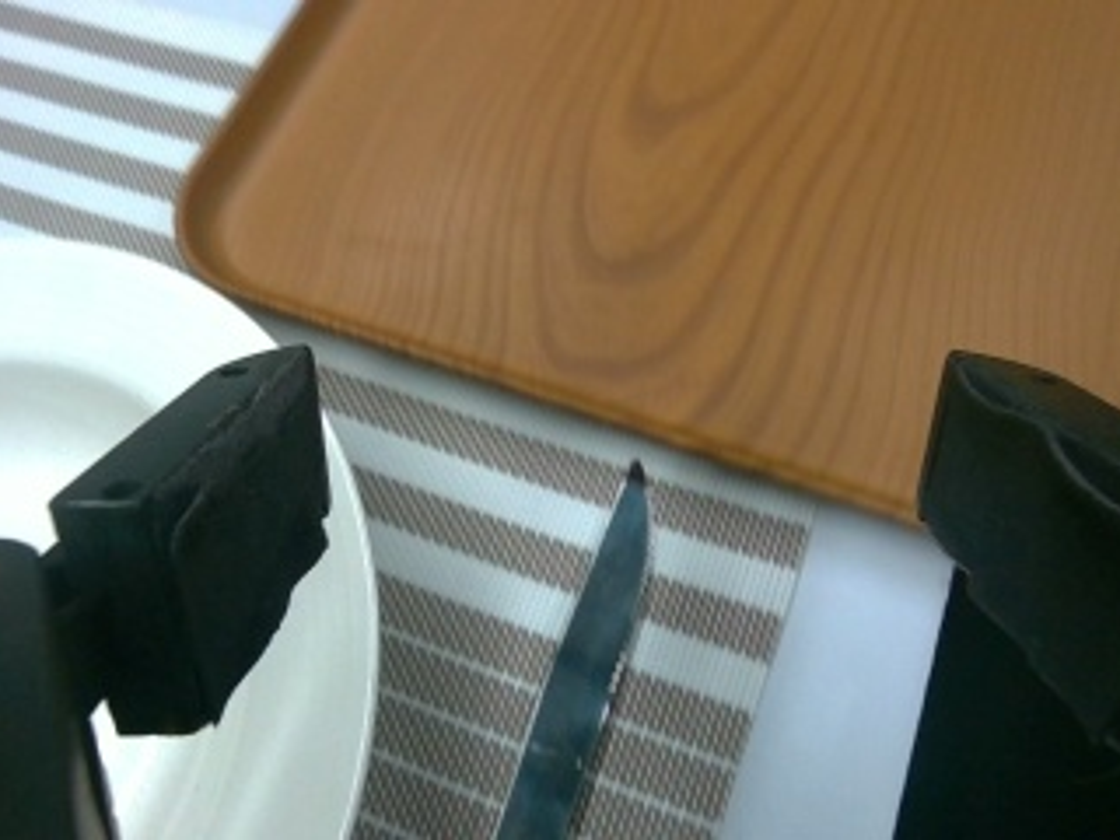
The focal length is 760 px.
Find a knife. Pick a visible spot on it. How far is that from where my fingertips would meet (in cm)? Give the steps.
Where the fingertips would meet: pixel (638, 433), depth ~ 11.2 cm
Knife: pixel (589, 677), depth ~ 17.1 cm
Forward = object depth - fingertip depth = 17.1 - 11.2 = 5.9 cm
Right of the fingertips ~ -0.6 cm
Down from the fingertips ~ 5.6 cm
Distance = sqrt(forward**2 + right**2 + down**2) = sqrt(5.9**2 + (-0.6)**2 + 5.6**2) = 8.2 cm
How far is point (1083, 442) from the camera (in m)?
0.075
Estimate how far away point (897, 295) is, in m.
0.199
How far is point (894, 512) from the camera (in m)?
0.171
